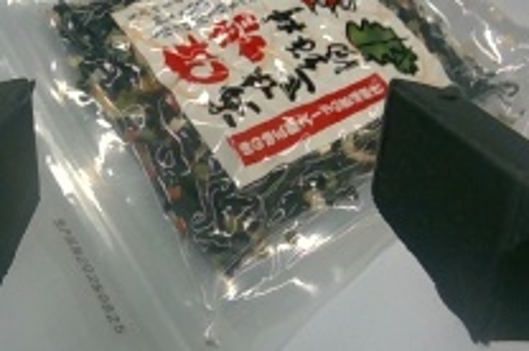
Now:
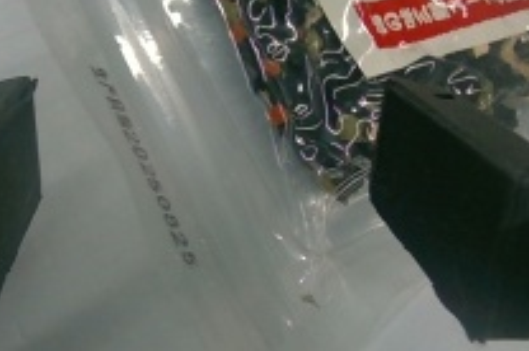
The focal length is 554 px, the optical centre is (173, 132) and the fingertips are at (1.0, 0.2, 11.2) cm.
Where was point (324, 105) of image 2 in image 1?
[213, 211]
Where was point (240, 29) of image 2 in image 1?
[152, 171]
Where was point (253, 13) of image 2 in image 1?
[159, 159]
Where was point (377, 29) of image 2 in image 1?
[245, 152]
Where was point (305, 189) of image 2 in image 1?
[202, 271]
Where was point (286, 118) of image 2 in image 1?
[186, 226]
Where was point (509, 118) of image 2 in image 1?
[351, 192]
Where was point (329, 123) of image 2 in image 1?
[217, 223]
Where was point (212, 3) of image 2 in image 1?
[132, 156]
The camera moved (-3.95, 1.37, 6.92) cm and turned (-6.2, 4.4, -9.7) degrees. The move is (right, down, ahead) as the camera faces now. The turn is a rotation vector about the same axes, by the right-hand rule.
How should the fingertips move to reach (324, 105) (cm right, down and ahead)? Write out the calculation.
In image 1: (213, 211)
Lens distortion: small
Corrected for the turn = (213, 211) rotated by (6.2, -4.4, 9.7) degrees = (162, 153)
Disparity in x = 162 − 324 = -162 px
Pixels from centre = 162 − 173 = -11 px
Depth = (focal length × move right − pixels from centre × move ahead) / disparity = (554 × (-3.95) − (-11) × 6.92) / (-162) = (-2188.3 − (-76.12)) / (-162) = -2112.18 / (-162) = 13.0 cm
Right of the camera = (x − centre x) × depth / focal length = (324 − 173) × 13.0 / 554 = 3.5 cm
Down from the camera = (y − centre y) × depth / focal length = (105 − 132) × 13.0 / 554 = -0.6 cm
Offset = (right, down, depth) − fingertips = (3.5, -0.6, 13.0) − (1.0, 0.2, 11.2) = (2.5, -0.8, 1.8) cm
Between the fingers? no
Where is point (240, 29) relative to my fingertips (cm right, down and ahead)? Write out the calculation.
In image 1: (152, 171)
Lens distortion: small
Corrected for the turn = (152, 171) rotated by (6.2, -4.4, 9.7) degrees = (108, 104)
Disparity in x = 108 − 240 = -132 px
Pixels from centre = 108 − 173 = -65 px
Depth = (focal length × move right − pixels from centre × move ahead) / disparity = (554 × (-3.95) − (-65) × 6.92) / (-132) = (-2188.3 − (-449.8)) / (-132) = -1738.5 / (-132) = 13.2 cm
Right of the camera = (x − centre x) × depth / focal length = (240 − 173) × 13.2 / 554 = 1.6 cm
Down from the camera = (y − centre y) × depth / focal length = (29 − 132) × 13.2 / 554 = -2.5 cm
Offset = (right, down, depth) − fingertips = (1.6, -2.5, 13.2) − (1.0, 0.2, 11.2) = (0.6, -2.7, 2.0) cm
Between the fingers? no
